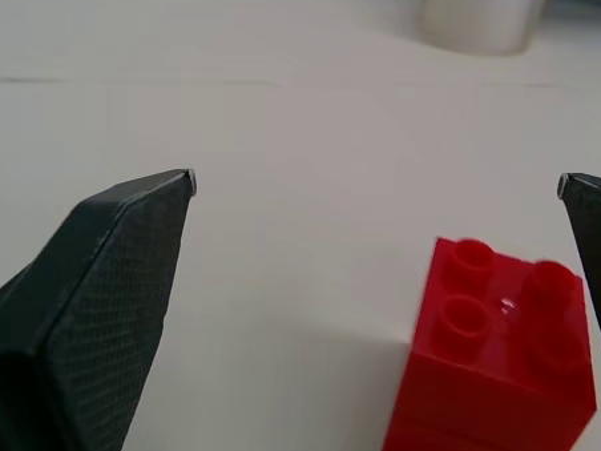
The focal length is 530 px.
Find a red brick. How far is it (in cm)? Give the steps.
Position in the image: (491, 371)
Opposite edges: (411, 347), (595, 395)
Span in the image = sqrt((595 - 411)**2 + (395 - 347)**2) = 190 px
Physical span ~ 3.2 cm
Depth = focal length * physical span / span in the image = 530 * 3.2 / 190 = 8.9 cm
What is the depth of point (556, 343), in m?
0.10
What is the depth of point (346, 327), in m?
0.13
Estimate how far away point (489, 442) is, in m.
0.10
